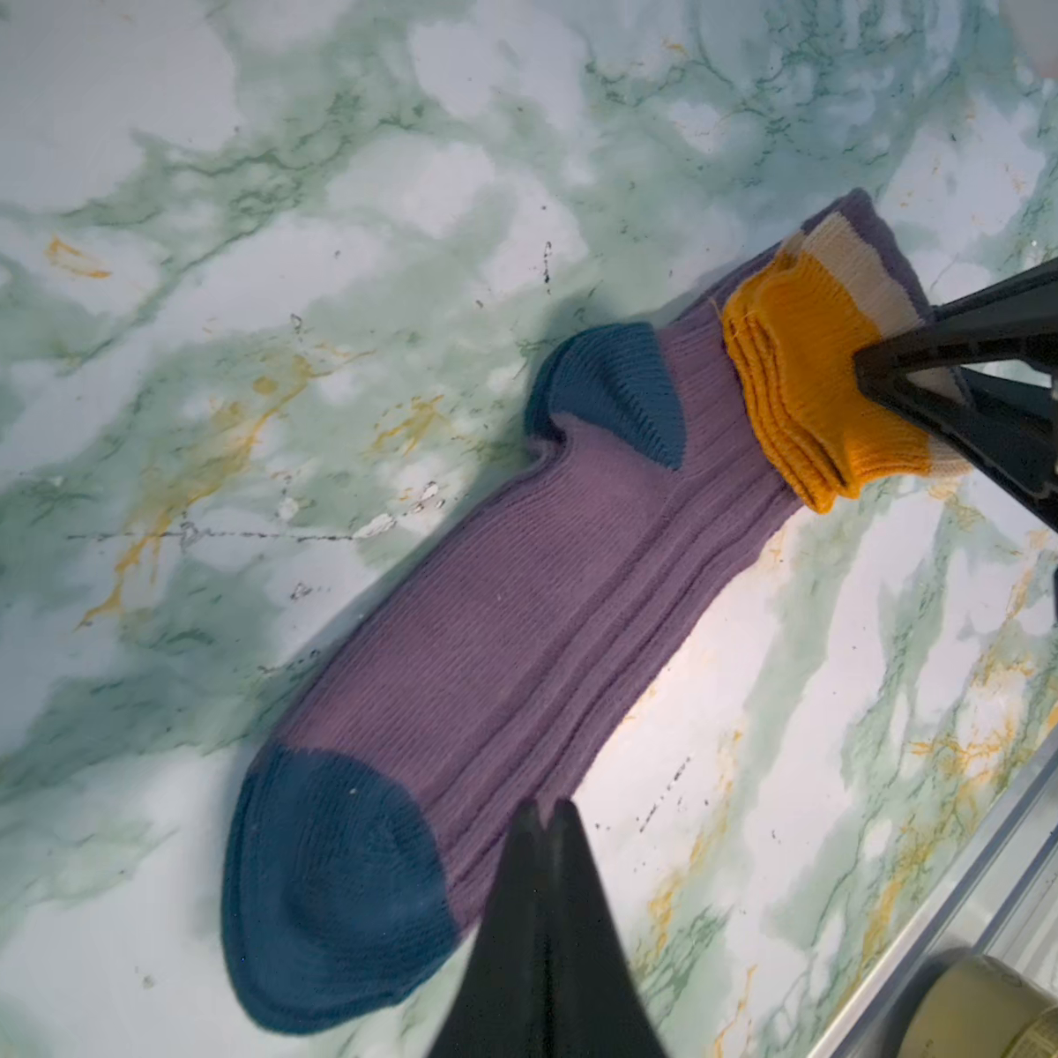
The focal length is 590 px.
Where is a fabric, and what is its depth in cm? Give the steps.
Pixel: (837, 295)
Endpoints: (798, 235), (876, 478)
Size in pixels = sqrt((876 - 798)**2 + (478 - 235)**2) = 255 px
True size ~ 8.0 cm
Distance = focal length * true size / size in pixels = 590 * 8.0 / 255 = 18.5 cm
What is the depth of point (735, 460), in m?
0.201
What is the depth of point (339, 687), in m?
0.151
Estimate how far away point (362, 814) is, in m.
0.152
